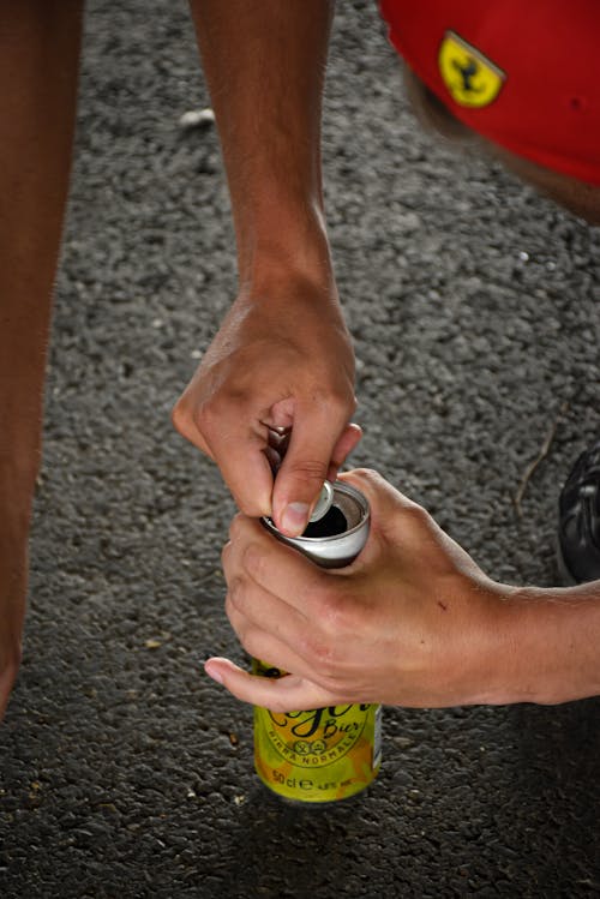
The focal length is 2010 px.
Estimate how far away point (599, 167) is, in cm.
90.0
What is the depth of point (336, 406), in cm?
96.5
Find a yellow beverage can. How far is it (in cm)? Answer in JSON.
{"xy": [325, 731], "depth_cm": 99.3}
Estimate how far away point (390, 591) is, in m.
0.916
